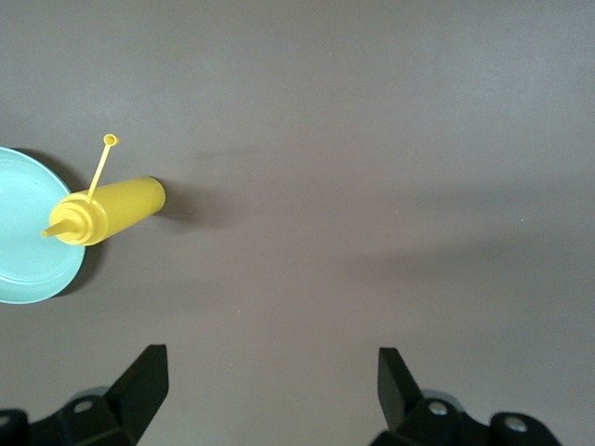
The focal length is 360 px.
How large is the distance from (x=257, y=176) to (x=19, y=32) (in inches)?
12.25

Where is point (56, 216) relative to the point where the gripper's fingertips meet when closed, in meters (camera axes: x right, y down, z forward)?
(-0.193, -0.067, 0.135)

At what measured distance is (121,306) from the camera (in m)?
0.48

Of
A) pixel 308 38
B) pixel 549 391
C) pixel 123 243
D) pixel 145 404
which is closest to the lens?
pixel 145 404

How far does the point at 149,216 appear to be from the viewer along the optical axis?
0.45m

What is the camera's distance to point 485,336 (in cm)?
48.3

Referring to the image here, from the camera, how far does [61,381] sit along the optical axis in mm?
512

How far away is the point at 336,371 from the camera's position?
1.637ft

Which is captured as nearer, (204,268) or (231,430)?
(204,268)

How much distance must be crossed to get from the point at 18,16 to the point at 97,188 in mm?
249

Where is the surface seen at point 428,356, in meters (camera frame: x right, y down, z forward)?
(0.176, 0.181, 0.491)

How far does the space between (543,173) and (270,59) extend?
35.2cm

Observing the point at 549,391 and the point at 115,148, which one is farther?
the point at 549,391

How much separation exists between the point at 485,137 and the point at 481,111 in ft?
0.10

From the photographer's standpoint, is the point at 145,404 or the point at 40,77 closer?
the point at 145,404

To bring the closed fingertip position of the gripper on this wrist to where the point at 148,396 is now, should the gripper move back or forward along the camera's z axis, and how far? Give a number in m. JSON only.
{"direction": "back", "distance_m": 0.034}

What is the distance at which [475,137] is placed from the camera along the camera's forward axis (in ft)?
1.38

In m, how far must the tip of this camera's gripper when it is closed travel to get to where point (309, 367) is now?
0.36

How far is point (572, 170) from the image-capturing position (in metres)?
0.43

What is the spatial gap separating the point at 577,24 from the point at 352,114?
0.26 m

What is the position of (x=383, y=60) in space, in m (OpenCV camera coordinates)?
(0.094, -0.185, 0.403)

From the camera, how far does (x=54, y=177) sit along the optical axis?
414 millimetres

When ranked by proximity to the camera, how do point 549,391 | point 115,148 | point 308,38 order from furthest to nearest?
point 549,391, point 115,148, point 308,38

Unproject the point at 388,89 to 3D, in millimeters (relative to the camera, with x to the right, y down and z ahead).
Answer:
(101, -155, 411)

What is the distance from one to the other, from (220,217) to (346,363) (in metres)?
0.26

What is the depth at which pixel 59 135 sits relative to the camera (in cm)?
42.9

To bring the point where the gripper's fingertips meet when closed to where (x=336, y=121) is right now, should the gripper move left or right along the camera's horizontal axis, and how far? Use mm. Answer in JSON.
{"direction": "right", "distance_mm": 53}
